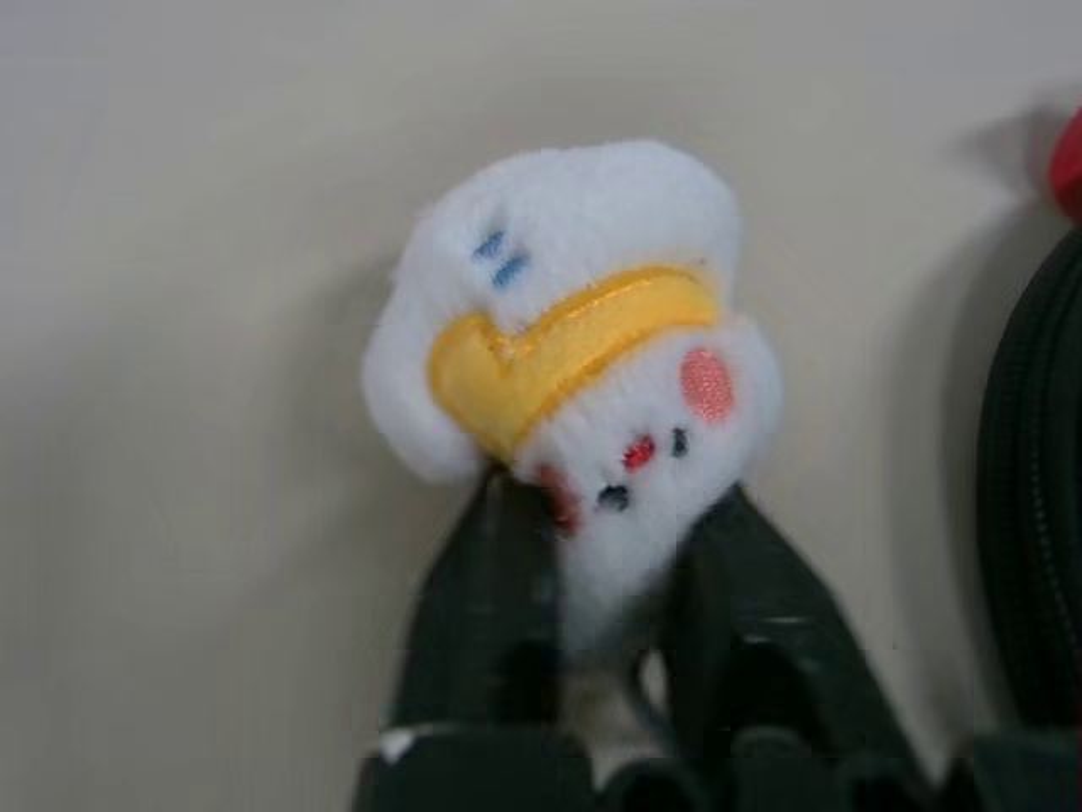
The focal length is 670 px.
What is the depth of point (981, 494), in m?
0.103
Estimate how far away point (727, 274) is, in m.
0.093
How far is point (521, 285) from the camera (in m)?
0.079
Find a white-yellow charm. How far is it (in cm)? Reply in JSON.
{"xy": [565, 323], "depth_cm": 7.7}
